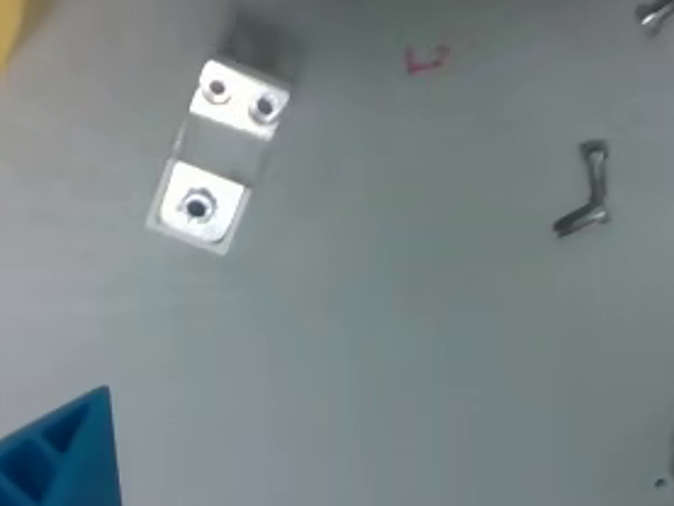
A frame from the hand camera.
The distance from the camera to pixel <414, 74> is 38.9 cm.
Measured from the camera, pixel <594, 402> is 42.7 cm away.
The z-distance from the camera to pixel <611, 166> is 39.8 cm.
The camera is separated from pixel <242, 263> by 41.0 cm.
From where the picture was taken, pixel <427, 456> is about 43.4 cm away.
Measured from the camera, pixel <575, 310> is 41.5 cm away.
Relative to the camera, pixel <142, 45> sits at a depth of 38.6 cm.
